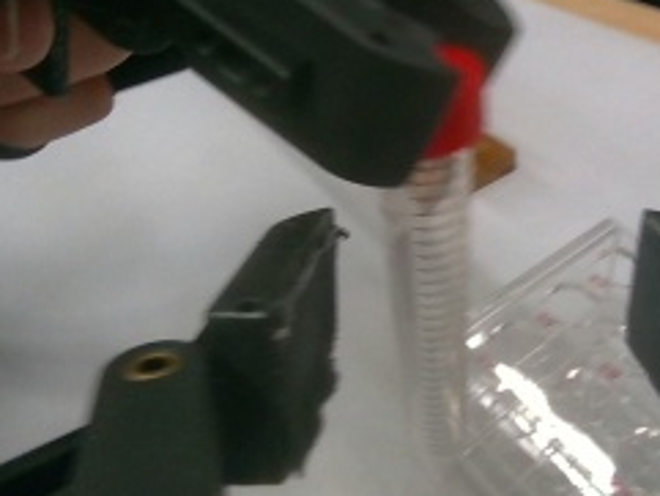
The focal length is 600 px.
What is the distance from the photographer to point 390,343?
0.894ft

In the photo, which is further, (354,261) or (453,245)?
(354,261)

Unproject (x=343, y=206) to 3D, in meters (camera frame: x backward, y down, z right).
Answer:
(-0.354, -0.024, 0.010)

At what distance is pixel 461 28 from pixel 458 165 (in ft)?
0.078

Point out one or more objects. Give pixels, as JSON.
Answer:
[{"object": "clear plastic holder", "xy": [587, 401]}]

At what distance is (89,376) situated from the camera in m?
0.297

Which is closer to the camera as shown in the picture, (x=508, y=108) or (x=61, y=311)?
(x=61, y=311)

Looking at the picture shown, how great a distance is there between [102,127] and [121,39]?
1.189 feet

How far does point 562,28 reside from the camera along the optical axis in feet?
1.561

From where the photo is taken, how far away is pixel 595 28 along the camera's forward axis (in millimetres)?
466

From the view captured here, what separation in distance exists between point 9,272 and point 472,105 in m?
0.345

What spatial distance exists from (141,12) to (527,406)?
0.431 feet

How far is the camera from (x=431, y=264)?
4.22 inches

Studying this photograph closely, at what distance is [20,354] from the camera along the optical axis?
317 mm

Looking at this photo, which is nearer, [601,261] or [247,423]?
[247,423]

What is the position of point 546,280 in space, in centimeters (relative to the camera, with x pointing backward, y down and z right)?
(-18.8, 1.1, 7.1)

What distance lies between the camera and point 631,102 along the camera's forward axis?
0.377 meters

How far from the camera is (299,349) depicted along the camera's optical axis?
0.078 metres
